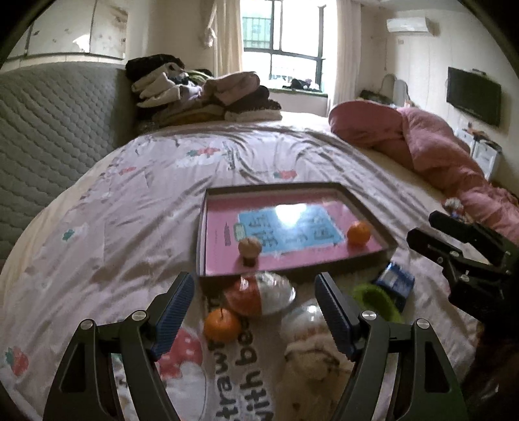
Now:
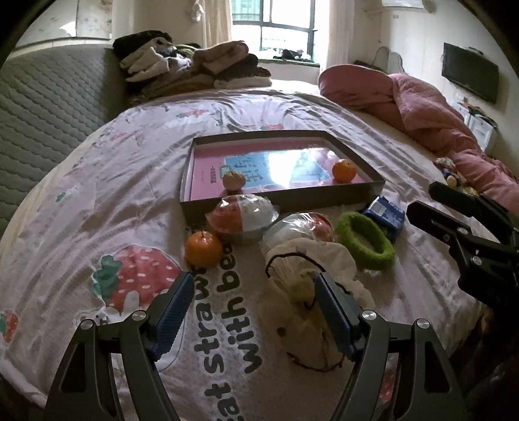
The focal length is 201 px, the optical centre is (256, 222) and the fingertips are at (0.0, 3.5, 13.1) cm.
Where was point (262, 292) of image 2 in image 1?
[278, 366]
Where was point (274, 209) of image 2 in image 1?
[291, 288]
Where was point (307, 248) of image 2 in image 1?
[325, 343]
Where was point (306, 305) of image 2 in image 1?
[318, 380]
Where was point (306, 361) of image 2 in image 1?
out of view
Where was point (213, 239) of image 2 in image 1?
[231, 317]
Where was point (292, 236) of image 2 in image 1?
[309, 325]
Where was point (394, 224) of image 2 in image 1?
[404, 293]
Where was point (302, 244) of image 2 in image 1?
[320, 340]
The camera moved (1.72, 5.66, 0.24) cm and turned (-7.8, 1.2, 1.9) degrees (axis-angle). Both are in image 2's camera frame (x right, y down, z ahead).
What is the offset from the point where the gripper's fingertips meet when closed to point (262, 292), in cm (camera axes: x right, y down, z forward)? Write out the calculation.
Match in image 1: (278, 366)
Lens distortion: too large to triangulate
Depth by eye ≈ 18.0 cm
Right of the camera ≈ 0.5 cm
Down from the camera ≈ 6.6 cm
Offset = (right, down, depth) - fingertips = (0.5, 6.6, 18.0) - (0.0, 3.5, 13.1) = (0.5, 3.1, 4.9) cm
Between the fingers? no
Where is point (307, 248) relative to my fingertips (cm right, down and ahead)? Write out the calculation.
Match in image 1: (325, 343)
Lens distortion: too large to triangulate
Depth by eye ≈ 14.0 cm
Right of the camera ≈ 3.7 cm
Down from the camera ≈ 1.9 cm
Offset = (right, down, depth) - fingertips = (3.7, 1.9, 14.0) - (0.0, 3.5, 13.1) = (3.7, -1.6, 0.9) cm
Between the fingers? maybe
